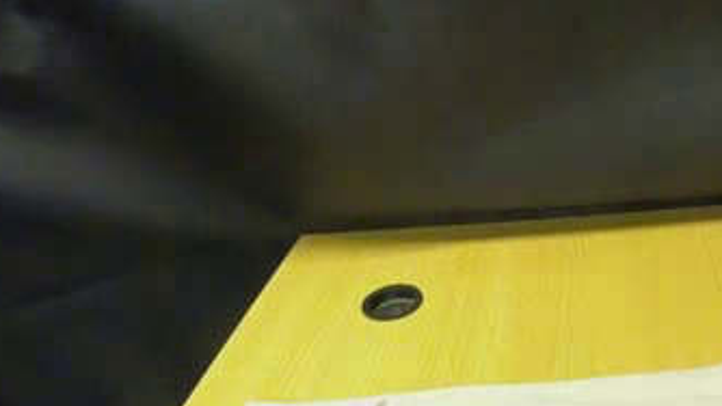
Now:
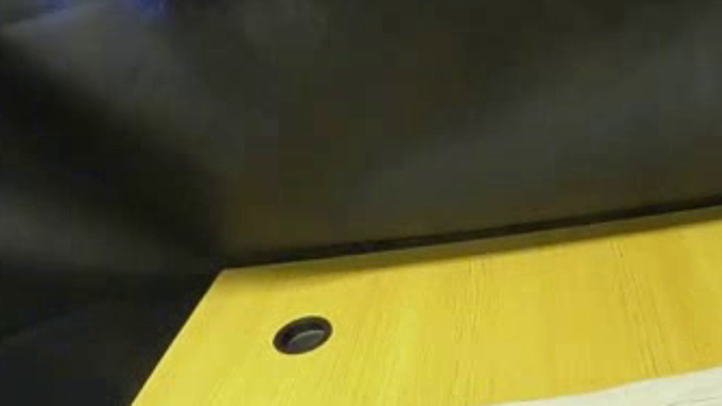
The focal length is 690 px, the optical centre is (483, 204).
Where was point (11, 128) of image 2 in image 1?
[104, 78]
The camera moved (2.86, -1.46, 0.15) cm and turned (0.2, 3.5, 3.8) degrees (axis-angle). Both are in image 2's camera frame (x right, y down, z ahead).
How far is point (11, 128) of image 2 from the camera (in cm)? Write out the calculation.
Same point in image 1: (104, 78)
Lens distortion: too large to triangulate
Depth by eye ≈ 30.8 cm
